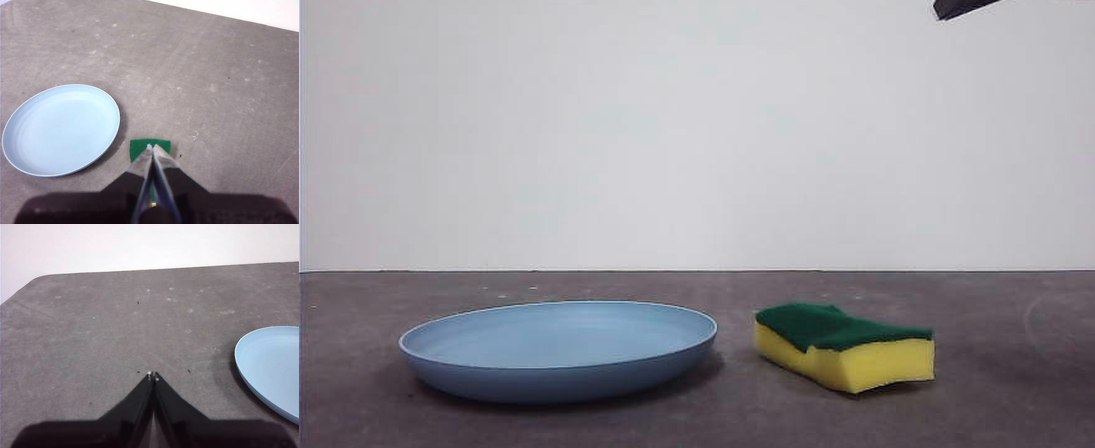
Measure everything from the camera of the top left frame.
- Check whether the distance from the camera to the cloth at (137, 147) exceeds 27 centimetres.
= Yes
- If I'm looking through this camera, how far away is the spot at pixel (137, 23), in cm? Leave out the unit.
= 65.1
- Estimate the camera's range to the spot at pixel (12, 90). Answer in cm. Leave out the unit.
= 46.4
